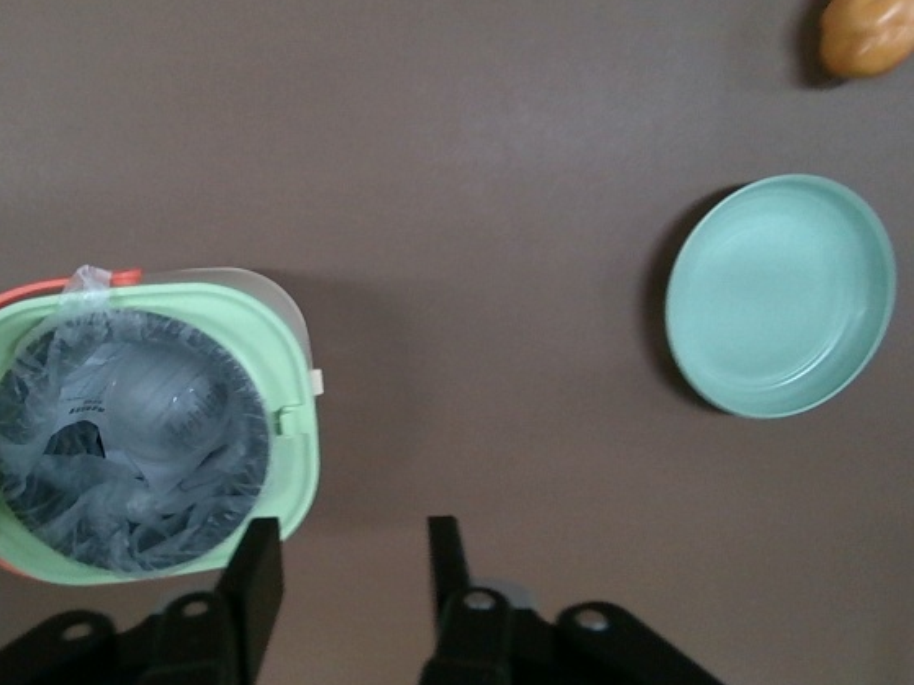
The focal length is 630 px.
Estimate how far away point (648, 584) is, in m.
0.566
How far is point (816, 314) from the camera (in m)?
0.530
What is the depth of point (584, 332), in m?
0.522
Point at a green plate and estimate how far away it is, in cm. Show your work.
Location: (780, 290)
Opposite edges: (692, 384), (868, 207)
Apparent size = √((868 − 692)² + (384 − 207)²) = 250 px
Physical size ≈ 19.9 cm
Distance from the camera = focal length × physical size / apparent size = 630 × 19.9 / 250 = 50.1 cm
